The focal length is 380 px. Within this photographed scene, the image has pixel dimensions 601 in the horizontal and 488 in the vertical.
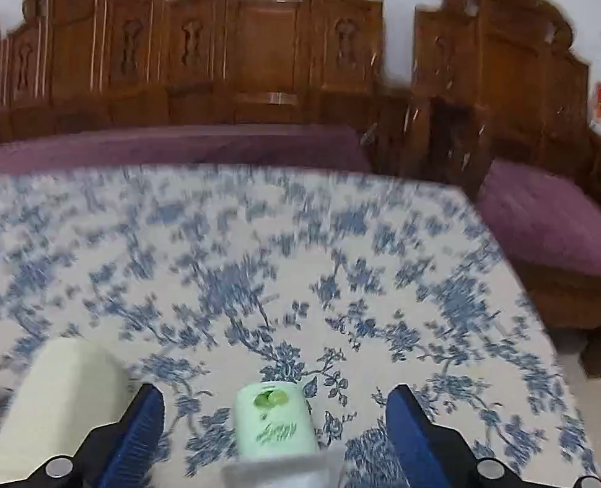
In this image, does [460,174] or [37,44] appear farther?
[37,44]

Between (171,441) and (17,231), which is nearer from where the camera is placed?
(171,441)

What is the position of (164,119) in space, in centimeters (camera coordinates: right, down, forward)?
(-44.0, -42.6, 116.7)

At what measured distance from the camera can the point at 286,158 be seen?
0.95 meters

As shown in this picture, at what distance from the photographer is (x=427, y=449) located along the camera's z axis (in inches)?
3.20

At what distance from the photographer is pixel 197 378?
266 millimetres

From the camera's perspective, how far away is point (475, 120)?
0.63 metres

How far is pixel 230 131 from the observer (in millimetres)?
1117

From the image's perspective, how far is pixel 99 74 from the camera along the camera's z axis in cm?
111.5

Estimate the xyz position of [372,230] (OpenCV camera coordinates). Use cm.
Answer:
(8.8, -1.7, 46.3)

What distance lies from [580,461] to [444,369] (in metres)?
0.15

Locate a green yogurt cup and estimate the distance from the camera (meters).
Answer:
(277, 423), 0.188 meters

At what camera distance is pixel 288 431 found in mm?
183

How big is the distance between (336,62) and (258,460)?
1.17 metres

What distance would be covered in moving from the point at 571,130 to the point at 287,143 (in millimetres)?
1024

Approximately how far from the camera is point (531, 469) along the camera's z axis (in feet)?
0.68

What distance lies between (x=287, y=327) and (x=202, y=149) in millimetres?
795

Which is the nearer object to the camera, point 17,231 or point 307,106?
point 17,231
